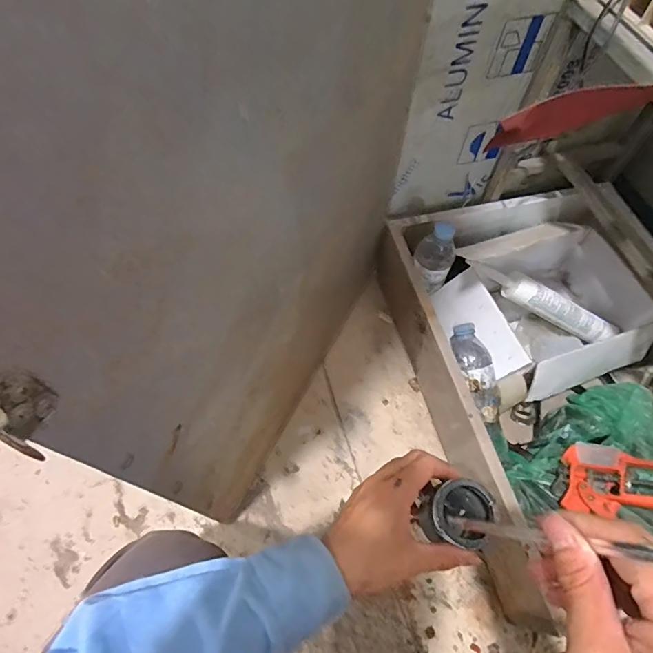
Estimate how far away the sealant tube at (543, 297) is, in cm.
76.4
